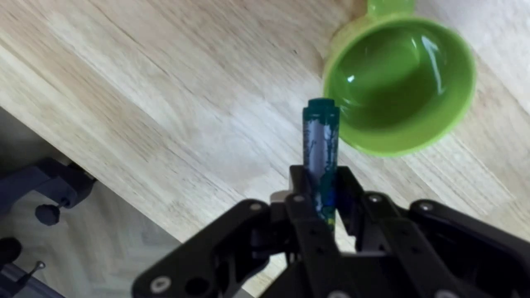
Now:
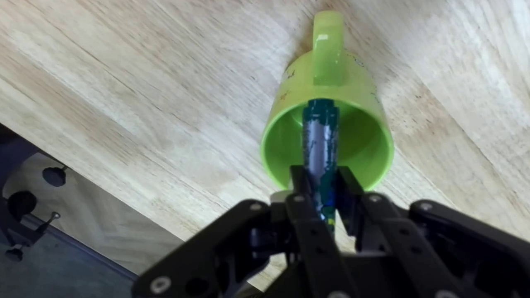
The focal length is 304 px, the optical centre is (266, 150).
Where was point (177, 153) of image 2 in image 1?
[204, 144]
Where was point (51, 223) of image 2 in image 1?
[34, 275]
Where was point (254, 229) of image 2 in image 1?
on the gripper
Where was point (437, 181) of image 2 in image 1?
[488, 164]
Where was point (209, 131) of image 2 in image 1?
[242, 116]
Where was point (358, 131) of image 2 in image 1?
[410, 98]
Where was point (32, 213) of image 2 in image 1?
[14, 263]
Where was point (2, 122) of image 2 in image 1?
[17, 117]
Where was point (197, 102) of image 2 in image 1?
[233, 82]
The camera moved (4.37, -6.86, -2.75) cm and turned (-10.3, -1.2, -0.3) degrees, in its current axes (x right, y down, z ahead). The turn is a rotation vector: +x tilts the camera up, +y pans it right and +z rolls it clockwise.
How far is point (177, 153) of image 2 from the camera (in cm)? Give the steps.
Same point in image 1: (204, 144)
Lens distortion: small
Corrected for the turn = (204, 144) rotated by (10.3, 1.2, 0.3) degrees = (210, 88)
Disparity in y = 88 − 153 = -65 px
Pixels from centre = 88 − 150 = -62 px
Depth = (focal length × move down − pixels from centre × move ahead) / disparity = (304 × (-6.86) − (-62) × (-2.75)) / (-65) = (-2085.44 − 170.5) / (-65) = -2255.94 / (-65) = 34.7 cm
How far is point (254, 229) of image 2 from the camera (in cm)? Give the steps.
Same point in image 1: it moves with the camera, so can't triangulate
Depth ≈ 11.1 cm
